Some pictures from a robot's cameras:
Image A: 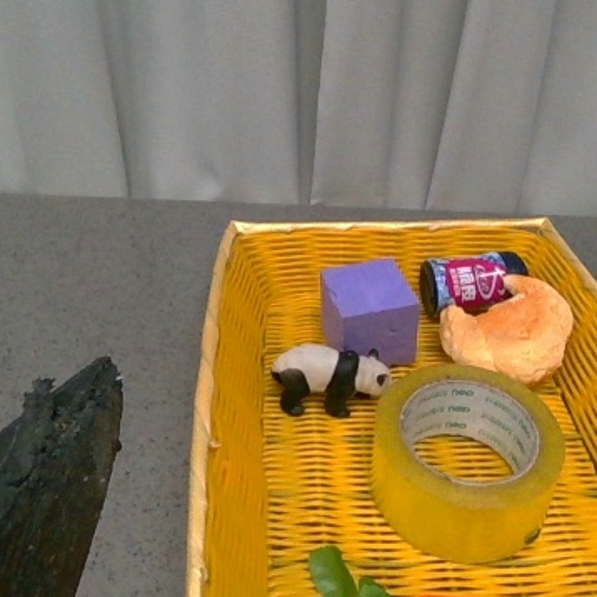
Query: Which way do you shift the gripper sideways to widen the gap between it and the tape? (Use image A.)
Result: left
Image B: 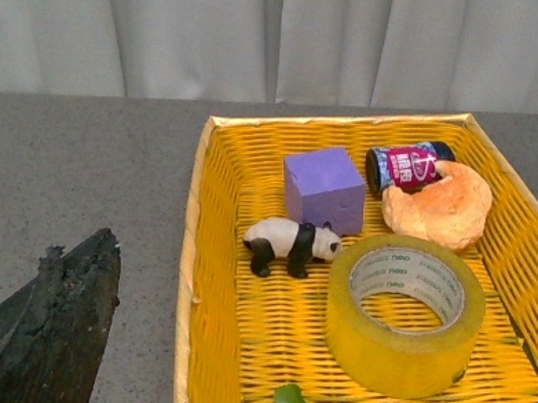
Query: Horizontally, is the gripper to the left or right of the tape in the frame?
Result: left
